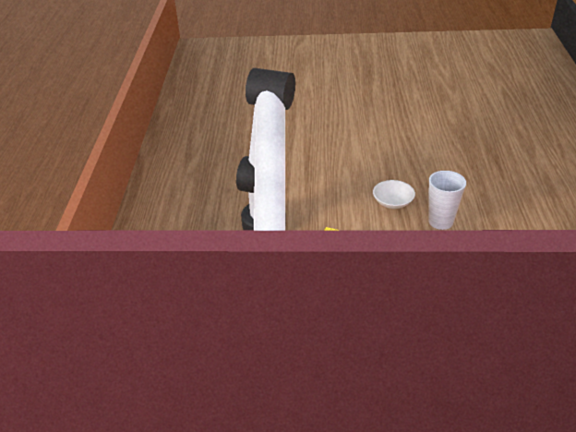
[INFO] camera-to-cup near x=445, y=200 distance (meters): 1.25
[INFO] camera-to-bowl near x=393, y=194 distance (meters): 1.39
[INFO] camera-to-point at x=448, y=224 distance (meters): 1.30
[INFO] camera-to-point at x=304, y=293 distance (meters): 0.43
[INFO] camera-to-point at x=381, y=337 distance (meters): 0.46
[INFO] camera-to-point at x=259, y=125 distance (meters): 1.15
